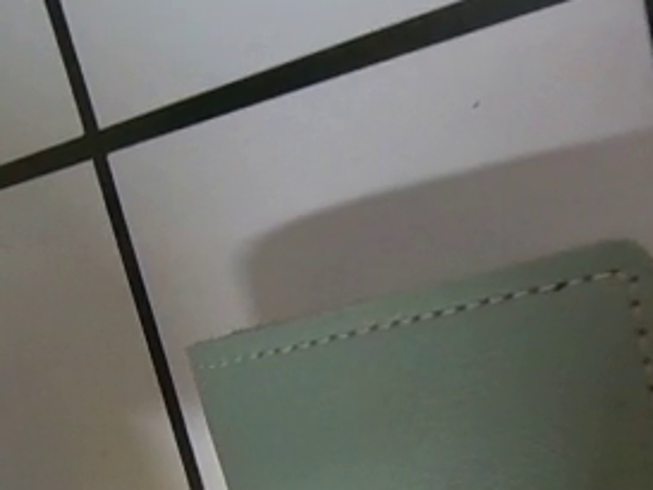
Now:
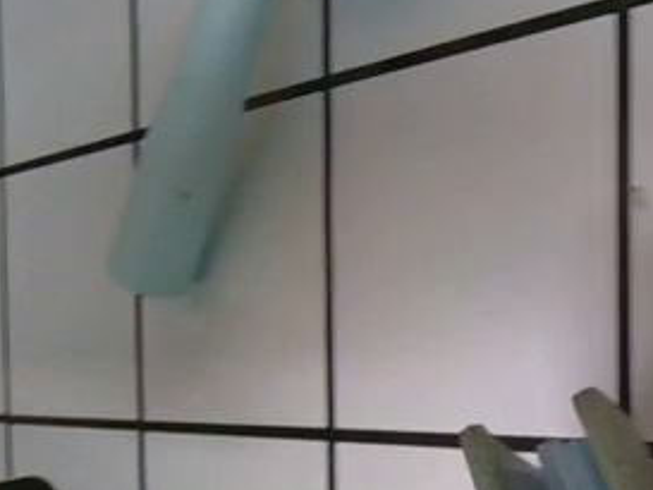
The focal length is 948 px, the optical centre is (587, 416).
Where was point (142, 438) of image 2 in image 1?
out of view
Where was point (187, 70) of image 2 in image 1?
out of view
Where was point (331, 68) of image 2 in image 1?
out of view
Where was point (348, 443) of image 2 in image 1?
out of view
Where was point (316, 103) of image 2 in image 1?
out of view
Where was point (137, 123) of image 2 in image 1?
out of view
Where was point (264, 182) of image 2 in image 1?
out of view
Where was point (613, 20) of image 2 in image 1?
out of view
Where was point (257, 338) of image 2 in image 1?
out of view
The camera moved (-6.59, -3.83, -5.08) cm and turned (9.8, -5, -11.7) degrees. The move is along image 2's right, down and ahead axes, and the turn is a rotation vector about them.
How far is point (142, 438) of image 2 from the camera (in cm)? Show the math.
Match in image 1: out of view, so can't triangulate
Depth by eye ≈ 32.8 cm
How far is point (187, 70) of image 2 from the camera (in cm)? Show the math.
Match in image 1: out of view, so can't triangulate
Depth by eye ≈ 25.7 cm
